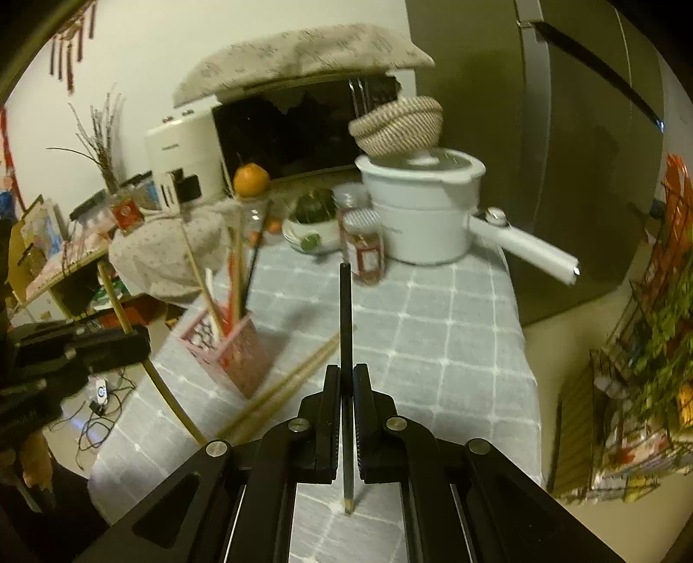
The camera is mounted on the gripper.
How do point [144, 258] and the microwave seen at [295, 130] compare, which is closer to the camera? microwave seen at [295, 130]
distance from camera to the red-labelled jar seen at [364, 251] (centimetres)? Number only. 41.0
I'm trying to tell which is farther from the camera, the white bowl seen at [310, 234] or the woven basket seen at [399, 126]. white bowl
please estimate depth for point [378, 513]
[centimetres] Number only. 20.5
